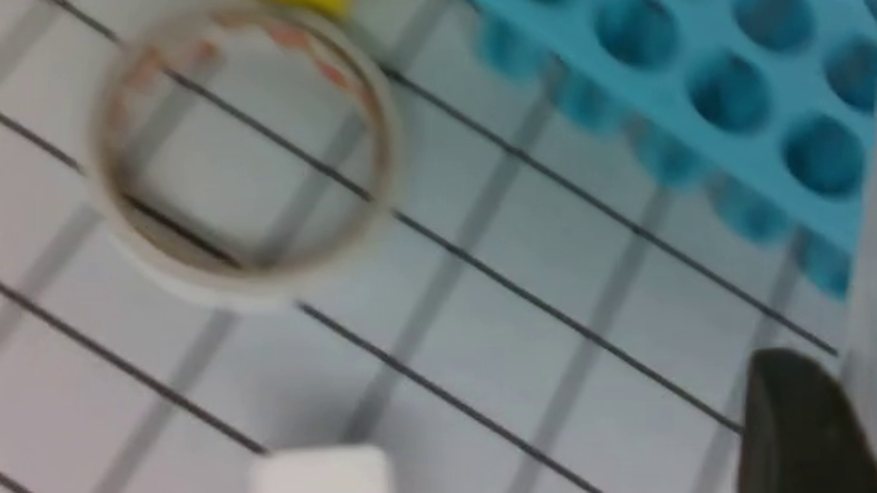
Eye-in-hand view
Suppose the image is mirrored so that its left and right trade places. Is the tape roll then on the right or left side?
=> Right
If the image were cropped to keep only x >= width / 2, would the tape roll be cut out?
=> Yes
